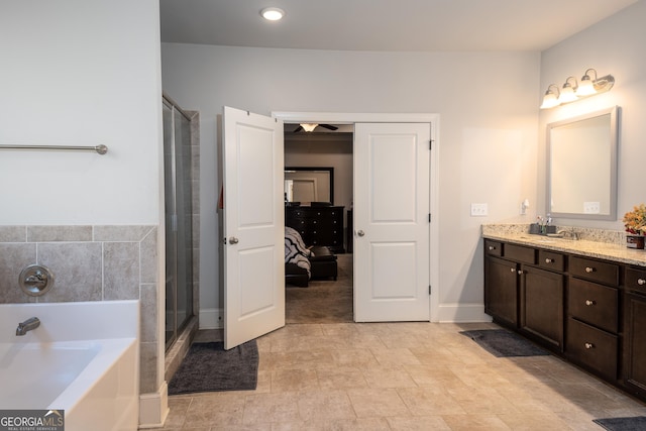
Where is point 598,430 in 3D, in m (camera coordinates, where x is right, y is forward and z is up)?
(1.44, 1.99, -1.13)

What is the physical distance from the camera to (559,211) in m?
3.59

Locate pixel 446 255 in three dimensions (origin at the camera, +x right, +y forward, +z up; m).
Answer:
(1.25, 3.83, -0.41)

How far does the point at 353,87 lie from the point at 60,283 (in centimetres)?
290

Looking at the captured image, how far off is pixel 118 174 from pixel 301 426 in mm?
1683

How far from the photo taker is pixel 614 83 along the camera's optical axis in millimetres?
3008

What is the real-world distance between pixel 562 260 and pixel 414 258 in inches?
53.0

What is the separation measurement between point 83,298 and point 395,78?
3191 mm

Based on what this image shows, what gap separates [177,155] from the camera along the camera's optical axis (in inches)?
120

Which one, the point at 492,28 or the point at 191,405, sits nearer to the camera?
the point at 191,405

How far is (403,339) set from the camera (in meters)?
3.35

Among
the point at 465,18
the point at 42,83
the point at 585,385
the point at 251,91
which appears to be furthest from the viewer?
the point at 251,91

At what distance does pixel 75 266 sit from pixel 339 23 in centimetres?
261

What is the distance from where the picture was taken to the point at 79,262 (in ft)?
6.68

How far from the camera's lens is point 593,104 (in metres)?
3.22

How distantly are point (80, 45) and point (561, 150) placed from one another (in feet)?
12.7

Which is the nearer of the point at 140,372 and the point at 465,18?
the point at 140,372

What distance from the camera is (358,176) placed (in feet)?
12.2

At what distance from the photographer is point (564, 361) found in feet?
9.36

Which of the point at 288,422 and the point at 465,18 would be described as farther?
the point at 465,18

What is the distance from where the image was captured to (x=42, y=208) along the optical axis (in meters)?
2.02

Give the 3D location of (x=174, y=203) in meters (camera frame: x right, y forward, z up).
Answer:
(-1.14, 2.90, 0.09)

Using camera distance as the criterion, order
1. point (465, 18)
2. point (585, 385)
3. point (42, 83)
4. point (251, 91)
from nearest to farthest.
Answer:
point (42, 83)
point (585, 385)
point (465, 18)
point (251, 91)
